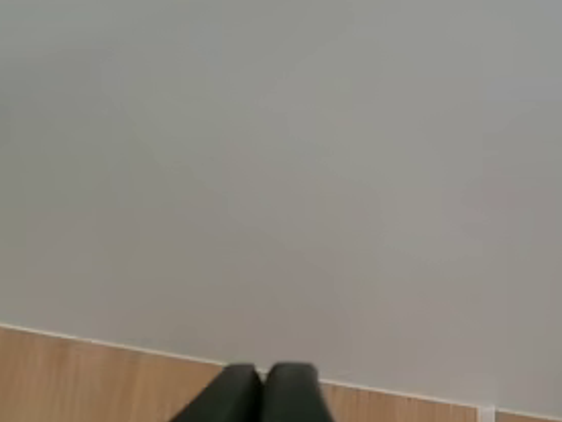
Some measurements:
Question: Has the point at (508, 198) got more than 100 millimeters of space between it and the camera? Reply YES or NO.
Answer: YES

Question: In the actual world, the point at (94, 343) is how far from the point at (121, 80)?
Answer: 236 millimeters

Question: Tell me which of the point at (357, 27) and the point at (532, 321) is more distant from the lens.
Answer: The point at (532, 321)

